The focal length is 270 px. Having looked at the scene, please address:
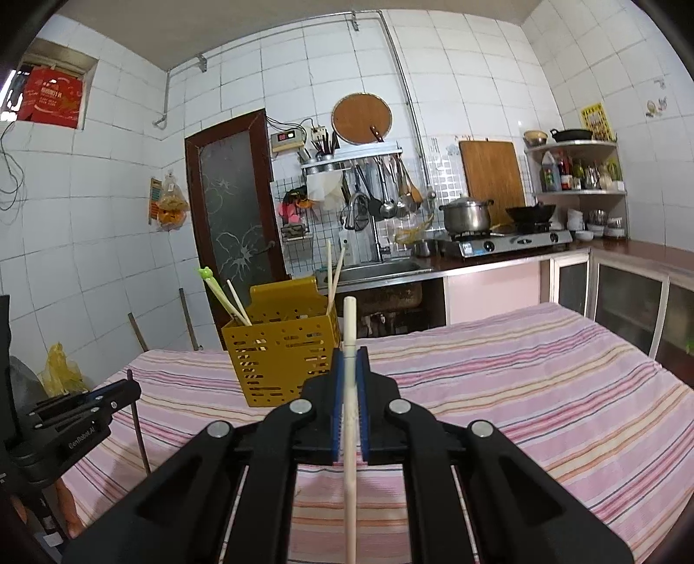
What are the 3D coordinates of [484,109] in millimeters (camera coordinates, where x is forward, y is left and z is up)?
(1370, -940, 1205)

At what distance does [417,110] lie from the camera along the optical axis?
4.600 ft

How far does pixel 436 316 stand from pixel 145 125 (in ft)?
7.553

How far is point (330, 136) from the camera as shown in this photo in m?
1.454

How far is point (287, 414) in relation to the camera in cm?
7.0

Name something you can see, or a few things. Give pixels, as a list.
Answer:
- pale wooden chopstick (349, 417)

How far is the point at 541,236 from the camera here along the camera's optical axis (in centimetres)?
105.9

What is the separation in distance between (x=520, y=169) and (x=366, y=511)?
2003 millimetres

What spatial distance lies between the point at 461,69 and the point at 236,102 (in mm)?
1613

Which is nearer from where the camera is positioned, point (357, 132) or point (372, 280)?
point (372, 280)

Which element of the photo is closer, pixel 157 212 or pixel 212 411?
pixel 212 411

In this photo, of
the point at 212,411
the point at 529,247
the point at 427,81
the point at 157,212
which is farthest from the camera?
the point at 157,212

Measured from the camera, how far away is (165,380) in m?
0.432

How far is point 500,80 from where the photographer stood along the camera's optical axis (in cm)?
129.6

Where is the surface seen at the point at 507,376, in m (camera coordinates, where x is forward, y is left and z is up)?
(0.305, -0.218, -0.125)

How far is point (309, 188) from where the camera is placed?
1383 mm

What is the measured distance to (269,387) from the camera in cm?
34.8

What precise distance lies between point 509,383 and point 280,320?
0.347m
